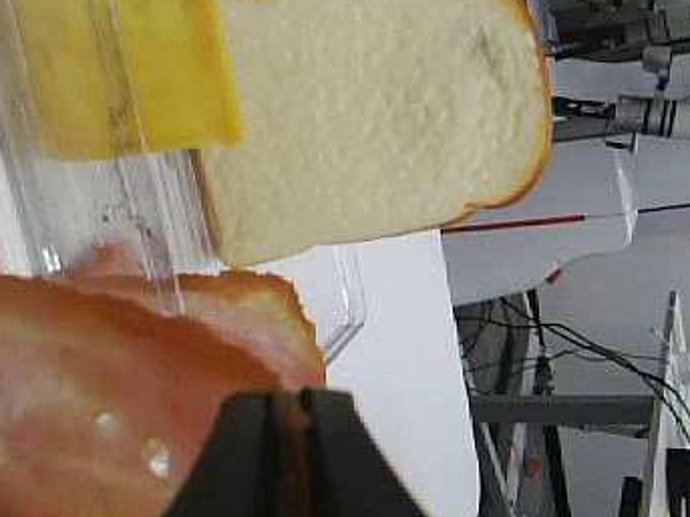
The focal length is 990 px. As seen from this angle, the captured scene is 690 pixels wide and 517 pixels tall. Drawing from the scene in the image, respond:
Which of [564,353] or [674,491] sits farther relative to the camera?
[564,353]

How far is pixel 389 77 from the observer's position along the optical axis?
0.354m

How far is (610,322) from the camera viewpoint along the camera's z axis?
325.8 centimetres

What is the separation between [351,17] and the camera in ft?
1.151

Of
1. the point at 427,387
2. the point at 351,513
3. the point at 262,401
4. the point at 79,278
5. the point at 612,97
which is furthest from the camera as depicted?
the point at 612,97

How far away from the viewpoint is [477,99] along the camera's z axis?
1.160ft

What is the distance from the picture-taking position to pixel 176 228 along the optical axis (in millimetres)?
370

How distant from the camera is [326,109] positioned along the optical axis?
1.183 feet

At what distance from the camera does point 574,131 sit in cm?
175.5

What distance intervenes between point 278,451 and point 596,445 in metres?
3.714

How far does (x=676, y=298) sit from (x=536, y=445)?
1.248 metres

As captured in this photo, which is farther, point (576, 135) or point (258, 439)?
point (576, 135)

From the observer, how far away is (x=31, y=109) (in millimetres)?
285

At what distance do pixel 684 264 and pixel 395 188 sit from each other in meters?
2.950

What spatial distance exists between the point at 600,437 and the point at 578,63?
1.985 m

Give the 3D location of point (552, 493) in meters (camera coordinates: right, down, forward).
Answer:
(0.745, 0.848, 3.729)

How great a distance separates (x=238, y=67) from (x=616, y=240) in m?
1.494

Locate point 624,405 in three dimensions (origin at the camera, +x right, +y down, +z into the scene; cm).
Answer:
(73.8, 38.6, 273.0)

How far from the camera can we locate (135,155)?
26.8cm

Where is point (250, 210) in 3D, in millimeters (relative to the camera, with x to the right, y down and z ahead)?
(-36, -18, 377)

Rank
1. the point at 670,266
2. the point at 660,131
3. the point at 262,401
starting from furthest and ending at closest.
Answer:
the point at 670,266, the point at 660,131, the point at 262,401

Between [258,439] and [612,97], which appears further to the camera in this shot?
[612,97]

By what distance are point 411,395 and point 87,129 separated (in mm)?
368
